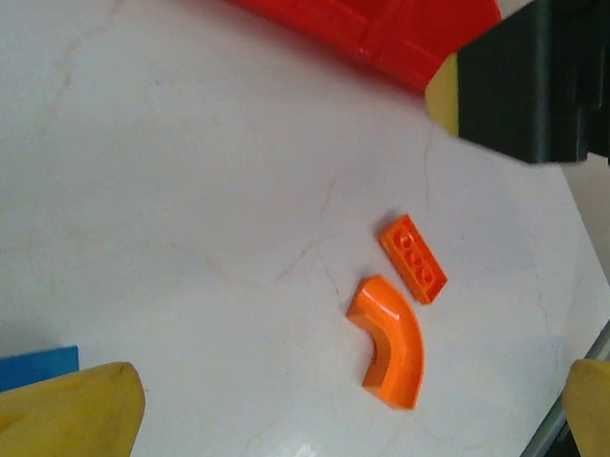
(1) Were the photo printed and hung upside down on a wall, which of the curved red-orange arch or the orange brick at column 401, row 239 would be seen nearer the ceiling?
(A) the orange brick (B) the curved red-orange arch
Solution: B
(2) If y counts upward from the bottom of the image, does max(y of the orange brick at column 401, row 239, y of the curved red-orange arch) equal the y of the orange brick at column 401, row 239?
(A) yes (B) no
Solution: A
